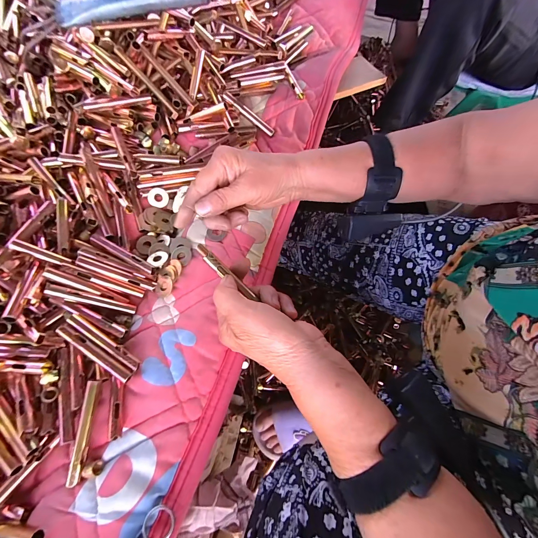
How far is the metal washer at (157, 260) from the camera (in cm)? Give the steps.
Opposite edges: (164, 251), (152, 266)
Real size ~ 2.3 cm
Size in the image = sqrt((164 - 152)**2 + (266 - 251)**2) = 19 px
Focal length ~ 280 px
Distance from the camera = focal length * real size / size in the image = 280 * 2.3 / 19 = 33.9 cm
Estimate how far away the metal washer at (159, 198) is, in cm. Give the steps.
Opposite edges: (147, 197), (169, 198)
Real size ~ 2.9 cm
Size in the image = sqrt((169 - 147)**2 + (198 - 197)**2) = 22 px
Distance from the camera = focal length * real size / size in the image = 280 * 2.9 / 22 = 36.9 cm
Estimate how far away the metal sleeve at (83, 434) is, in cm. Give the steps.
Opposite edges: (94, 380), (71, 488)
Real size ~ 9.8 cm
Size in the image = sqrt((94 - 71)**2 + (488 - 380)**2) = 110 px
Distance from the camera = focal length * real size / size in the image = 280 * 9.8 / 110 = 24.9 cm
